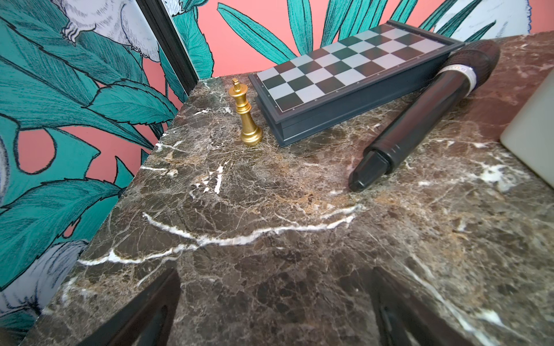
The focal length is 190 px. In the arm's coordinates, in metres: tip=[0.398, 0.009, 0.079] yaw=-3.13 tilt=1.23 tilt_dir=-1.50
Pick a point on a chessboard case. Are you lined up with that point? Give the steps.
Chessboard case: at (344, 68)
Going straight down, the gripper lands at: (289, 305)
Error right in the image ≈ 0.096 m
Error up in the image ≈ 0.235 m
Image right, in the arm's axes = (cos(yaw), sin(yaw)) = (cos(-3.13), sin(-3.13)) = (-1.000, -0.012)
Image up, in the arm's axes = (-sin(yaw), cos(yaw)) = (0.012, -1.000)
Move = error right * image right + error up * image up = 0.096 * (-1.000, -0.012) + 0.235 * (0.012, -1.000) = (-0.093, -0.236) m
Goal = tip + move = (0.398, 0.009) + (-0.093, -0.236) = (0.305, -0.227) m
Length of the move = sqrt((-0.093)^2 + (-0.236)^2) = 0.254 m
Lined up (within 0.02 m)? 0.254 >= 0.02, so no
